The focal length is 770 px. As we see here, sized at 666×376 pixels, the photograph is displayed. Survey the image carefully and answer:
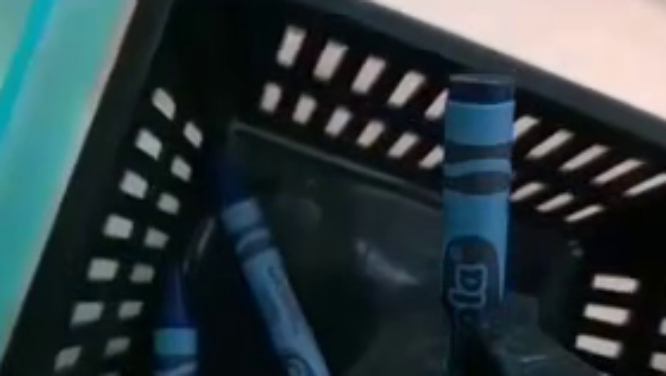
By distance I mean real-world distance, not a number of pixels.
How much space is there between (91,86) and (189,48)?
4.7cm

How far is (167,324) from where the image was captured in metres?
0.151

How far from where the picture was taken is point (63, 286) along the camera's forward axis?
0.106 m

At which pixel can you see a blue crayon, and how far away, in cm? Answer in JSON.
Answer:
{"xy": [469, 236], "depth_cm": 10.2}

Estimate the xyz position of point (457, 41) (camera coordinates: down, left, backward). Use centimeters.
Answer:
(-2.3, -2.0, -12.0)

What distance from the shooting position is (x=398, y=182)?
0.547 ft

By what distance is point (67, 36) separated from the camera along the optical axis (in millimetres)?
163

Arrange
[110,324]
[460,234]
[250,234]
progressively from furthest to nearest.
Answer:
1. [250,234]
2. [110,324]
3. [460,234]

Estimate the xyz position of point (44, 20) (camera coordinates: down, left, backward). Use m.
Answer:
(-0.034, 0.058, -0.161)

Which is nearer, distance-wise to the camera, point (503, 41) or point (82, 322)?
point (82, 322)

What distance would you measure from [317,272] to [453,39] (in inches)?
2.52

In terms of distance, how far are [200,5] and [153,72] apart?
0.013m

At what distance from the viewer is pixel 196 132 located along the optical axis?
14.5cm

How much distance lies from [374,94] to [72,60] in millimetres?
66

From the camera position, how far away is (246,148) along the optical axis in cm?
16.3

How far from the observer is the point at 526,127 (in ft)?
0.431

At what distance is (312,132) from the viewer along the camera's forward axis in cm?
15.9

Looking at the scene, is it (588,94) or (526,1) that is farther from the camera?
(526,1)
